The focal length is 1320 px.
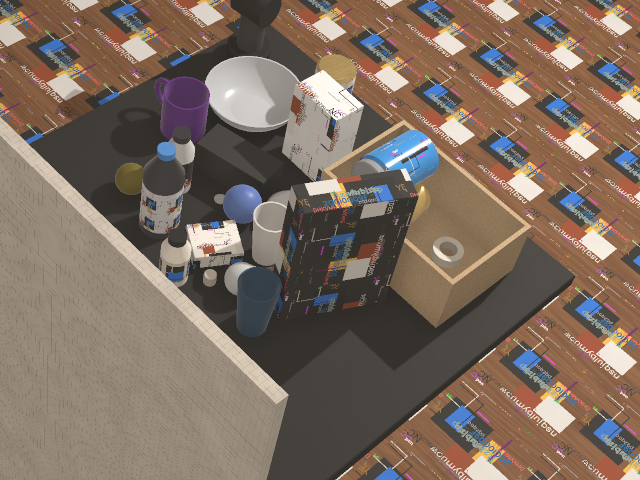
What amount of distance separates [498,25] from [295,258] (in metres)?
1.91

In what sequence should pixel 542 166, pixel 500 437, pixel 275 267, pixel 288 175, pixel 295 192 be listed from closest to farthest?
pixel 295 192 < pixel 275 267 < pixel 288 175 < pixel 500 437 < pixel 542 166

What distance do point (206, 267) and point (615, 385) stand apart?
1.23m

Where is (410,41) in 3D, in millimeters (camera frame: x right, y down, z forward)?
(249, -547, 3641)

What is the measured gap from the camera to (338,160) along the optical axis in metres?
2.23

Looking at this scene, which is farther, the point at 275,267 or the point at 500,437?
the point at 500,437

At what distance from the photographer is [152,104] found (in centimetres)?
240.8

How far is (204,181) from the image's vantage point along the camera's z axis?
2312 millimetres

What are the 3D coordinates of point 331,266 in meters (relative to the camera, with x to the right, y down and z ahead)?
(0.018, 0.042, 2.073)

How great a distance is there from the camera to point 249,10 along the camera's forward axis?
2.40m

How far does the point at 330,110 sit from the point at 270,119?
22.6 cm

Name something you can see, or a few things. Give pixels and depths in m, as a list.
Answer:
- ball (241,203): 2.216 m

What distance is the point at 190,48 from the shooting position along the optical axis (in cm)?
348.7

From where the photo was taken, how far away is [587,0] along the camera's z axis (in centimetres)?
387.7

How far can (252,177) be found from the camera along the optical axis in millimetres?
2254

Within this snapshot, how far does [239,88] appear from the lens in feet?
8.06

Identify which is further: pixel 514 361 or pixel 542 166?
pixel 542 166

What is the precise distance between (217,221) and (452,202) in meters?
0.42
